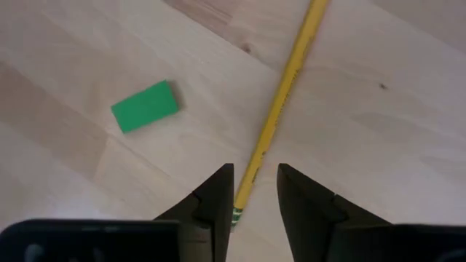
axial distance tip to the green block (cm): 4.6
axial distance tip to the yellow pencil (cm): 2.9
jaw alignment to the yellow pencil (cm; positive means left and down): (-2.6, -6.5)
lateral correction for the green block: left
